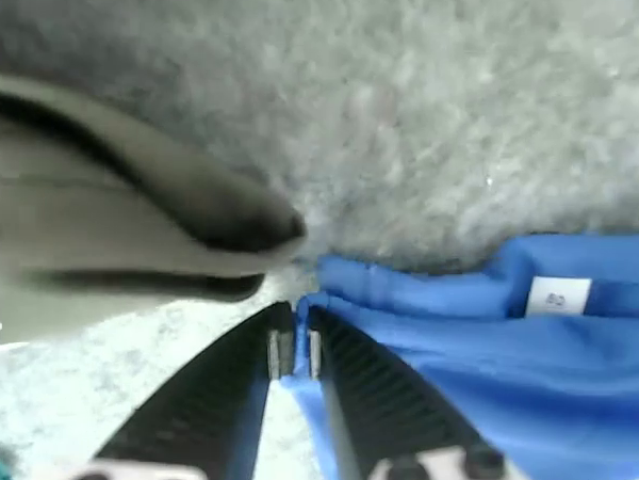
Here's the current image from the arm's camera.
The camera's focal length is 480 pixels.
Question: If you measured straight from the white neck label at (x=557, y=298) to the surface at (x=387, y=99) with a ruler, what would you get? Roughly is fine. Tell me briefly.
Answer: Just about 7 cm.

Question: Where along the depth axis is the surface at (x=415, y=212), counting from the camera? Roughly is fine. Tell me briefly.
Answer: That's 12 cm.

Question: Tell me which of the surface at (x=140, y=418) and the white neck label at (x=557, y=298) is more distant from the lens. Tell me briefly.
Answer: Looks like the white neck label at (x=557, y=298).

